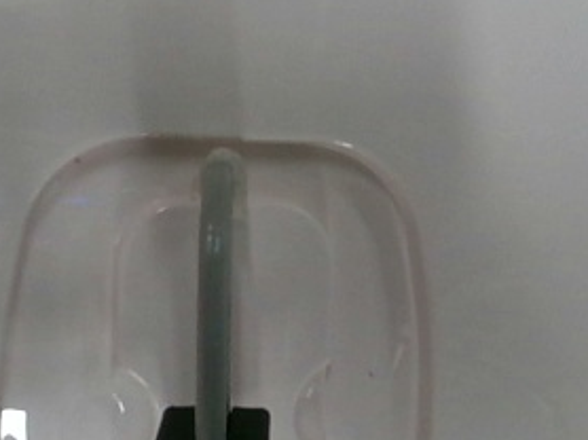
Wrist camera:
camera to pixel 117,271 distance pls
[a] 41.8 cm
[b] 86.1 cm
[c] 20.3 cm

c

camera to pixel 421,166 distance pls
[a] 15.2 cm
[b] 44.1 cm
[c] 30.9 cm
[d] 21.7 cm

d

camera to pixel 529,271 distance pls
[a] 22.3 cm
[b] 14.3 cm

a

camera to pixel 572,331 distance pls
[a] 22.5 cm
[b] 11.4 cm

a

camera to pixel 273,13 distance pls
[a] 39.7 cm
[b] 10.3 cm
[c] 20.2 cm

c

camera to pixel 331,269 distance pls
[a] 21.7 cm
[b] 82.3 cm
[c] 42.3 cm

a

